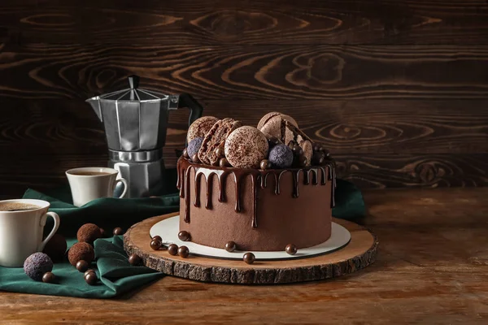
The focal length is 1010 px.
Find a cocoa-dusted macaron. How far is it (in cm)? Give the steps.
Position in the image: (216, 140)
Opposite edges: (202, 162), (231, 119)
Size in pixels = √((231 − 202)² + (162 − 119)²) = 52 px
True size ≈ 5.6 cm
Distance from the camera = focal length × true size / size in pixels = 1010 × 5.6 / 52 = 108.8 cm
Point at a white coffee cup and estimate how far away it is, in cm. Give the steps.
Position in the image: (93, 184)
Opposite edges: (69, 185), (126, 181)
Size in pixels = √((126 − 69)² + (185 − 181)²) = 57 px
True size ≈ 7.0 cm
Distance from the camera = focal length × true size / size in pixels = 1010 × 7.0 / 57 = 124.0 cm
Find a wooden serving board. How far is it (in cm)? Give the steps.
Position in the image: (258, 269)
Opposite edges: (126, 249), (372, 262)
Size in pixels = √((372 − 126)² + (262 − 249)²) = 246 px
True size ≈ 24.6 cm
Distance from the camera = focal length × true size / size in pixels = 1010 × 24.6 / 246 = 101.0 cm
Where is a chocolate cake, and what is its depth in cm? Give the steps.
Position in the image: (259, 188)
Opposite edges: (180, 197), (333, 182)
Size in pixels = √((333 − 180)² + (197 − 182)²) = 154 px
True size ≈ 16.0 cm
Distance from the camera = focal length × true size / size in pixels = 1010 × 16.0 / 154 = 104.9 cm
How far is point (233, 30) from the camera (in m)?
1.454
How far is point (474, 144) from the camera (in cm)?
153.4
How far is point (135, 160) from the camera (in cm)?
132.1
